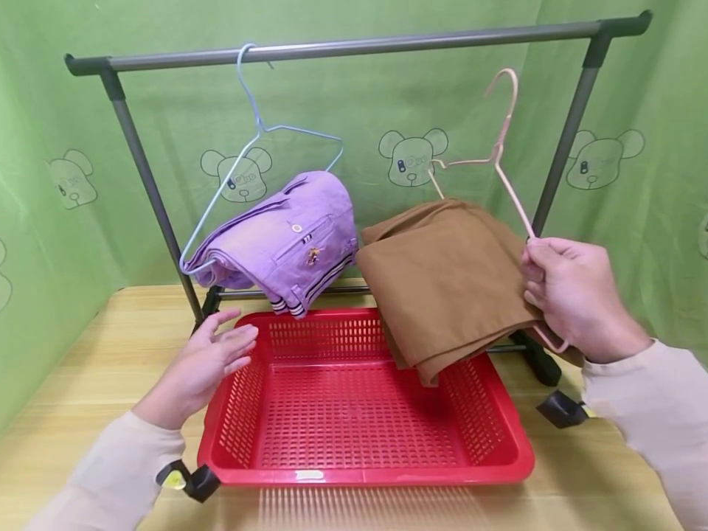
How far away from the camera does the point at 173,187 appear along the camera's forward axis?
0.619 metres

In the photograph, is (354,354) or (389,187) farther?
(389,187)

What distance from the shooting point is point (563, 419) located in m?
0.316

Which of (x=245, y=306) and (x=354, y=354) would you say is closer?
(x=354, y=354)

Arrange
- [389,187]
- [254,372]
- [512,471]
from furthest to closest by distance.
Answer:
1. [389,187]
2. [254,372]
3. [512,471]

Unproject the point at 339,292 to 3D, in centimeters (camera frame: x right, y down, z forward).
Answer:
(-3.4, 6.8, 81.3)

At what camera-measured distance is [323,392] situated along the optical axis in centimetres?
54.6

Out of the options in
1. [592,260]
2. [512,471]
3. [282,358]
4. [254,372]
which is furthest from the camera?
[282,358]

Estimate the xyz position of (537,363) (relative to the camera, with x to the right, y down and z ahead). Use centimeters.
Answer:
(28.1, 16.8, 58.5)

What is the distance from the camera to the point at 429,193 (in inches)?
28.13

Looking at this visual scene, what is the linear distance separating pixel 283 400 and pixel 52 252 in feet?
1.430

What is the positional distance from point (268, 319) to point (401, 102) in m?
0.454

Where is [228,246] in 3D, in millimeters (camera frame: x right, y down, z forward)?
(-156, -26, 431)

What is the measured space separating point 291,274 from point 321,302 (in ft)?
0.876

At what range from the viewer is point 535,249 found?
1.118 feet

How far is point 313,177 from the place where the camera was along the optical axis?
568mm

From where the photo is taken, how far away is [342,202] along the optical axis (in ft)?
1.902

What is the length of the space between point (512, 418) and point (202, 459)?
1.105 feet

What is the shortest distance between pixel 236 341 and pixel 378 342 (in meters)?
0.288

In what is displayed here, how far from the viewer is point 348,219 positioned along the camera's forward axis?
1.920 ft

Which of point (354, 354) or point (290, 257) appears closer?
point (290, 257)

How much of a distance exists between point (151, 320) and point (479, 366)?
620 mm

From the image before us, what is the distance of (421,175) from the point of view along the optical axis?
2.228ft
